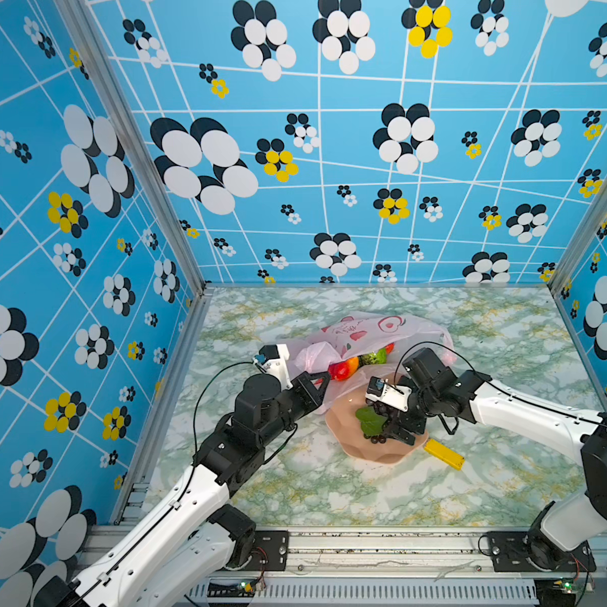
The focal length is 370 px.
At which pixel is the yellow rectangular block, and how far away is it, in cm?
(449, 457), 86.8 cm
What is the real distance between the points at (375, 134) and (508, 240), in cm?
51.5
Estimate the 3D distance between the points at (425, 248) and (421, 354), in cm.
56.2
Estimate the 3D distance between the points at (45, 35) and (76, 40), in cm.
7.0
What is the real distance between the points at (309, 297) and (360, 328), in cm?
32.3
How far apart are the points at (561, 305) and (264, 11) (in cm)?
114.1
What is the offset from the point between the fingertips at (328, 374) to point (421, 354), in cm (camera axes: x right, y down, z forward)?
17.6, -4.7, -6.8
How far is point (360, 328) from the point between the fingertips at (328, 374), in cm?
20.9
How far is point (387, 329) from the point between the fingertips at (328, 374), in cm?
22.0
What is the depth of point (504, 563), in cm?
73.4
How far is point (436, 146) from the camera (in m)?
0.925
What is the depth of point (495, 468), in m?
0.860
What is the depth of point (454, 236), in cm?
112.3
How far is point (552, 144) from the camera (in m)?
0.909
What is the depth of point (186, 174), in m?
0.967
